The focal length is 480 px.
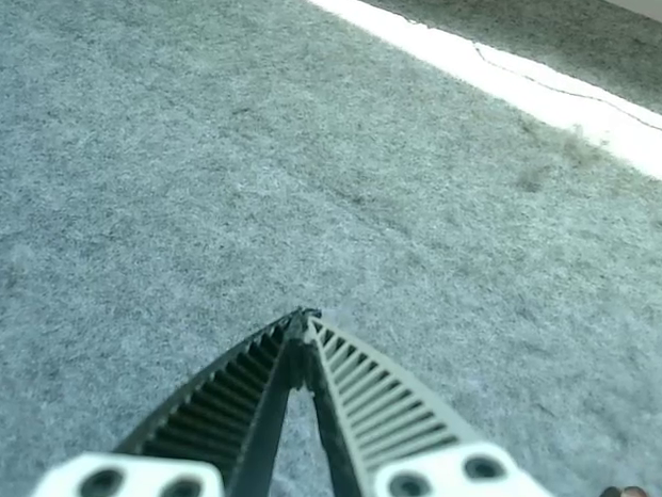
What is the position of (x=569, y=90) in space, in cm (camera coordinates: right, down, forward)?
(15.4, -10.2, 31.1)

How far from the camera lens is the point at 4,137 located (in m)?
0.254

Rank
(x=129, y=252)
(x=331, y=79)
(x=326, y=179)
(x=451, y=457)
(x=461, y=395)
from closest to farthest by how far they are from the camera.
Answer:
1. (x=451, y=457)
2. (x=461, y=395)
3. (x=129, y=252)
4. (x=326, y=179)
5. (x=331, y=79)

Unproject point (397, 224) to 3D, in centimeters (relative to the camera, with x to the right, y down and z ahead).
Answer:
(3.3, -1.2, 23.9)

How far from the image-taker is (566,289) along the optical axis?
22.5cm

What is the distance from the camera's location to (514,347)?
206 mm

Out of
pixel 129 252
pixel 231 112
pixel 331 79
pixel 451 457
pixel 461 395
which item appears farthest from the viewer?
pixel 331 79

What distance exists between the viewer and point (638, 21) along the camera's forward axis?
366 mm

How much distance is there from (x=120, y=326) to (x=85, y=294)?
0.075ft

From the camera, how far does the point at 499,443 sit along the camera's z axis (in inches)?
7.24

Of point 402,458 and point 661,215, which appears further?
point 661,215

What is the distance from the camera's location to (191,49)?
30.5 cm

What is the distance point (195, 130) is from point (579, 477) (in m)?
0.241

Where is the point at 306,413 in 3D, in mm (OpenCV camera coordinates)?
(-9, 63, 185)

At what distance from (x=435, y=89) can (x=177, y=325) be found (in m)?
0.210

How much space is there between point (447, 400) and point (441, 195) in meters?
0.107

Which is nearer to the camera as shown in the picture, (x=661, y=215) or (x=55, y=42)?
(x=661, y=215)

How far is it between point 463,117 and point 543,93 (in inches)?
2.47

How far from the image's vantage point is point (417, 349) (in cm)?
20.3

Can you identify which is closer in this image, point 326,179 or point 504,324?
point 504,324

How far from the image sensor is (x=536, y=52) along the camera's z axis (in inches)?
13.04

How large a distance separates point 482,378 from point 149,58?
0.863ft

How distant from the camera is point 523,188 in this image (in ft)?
0.850
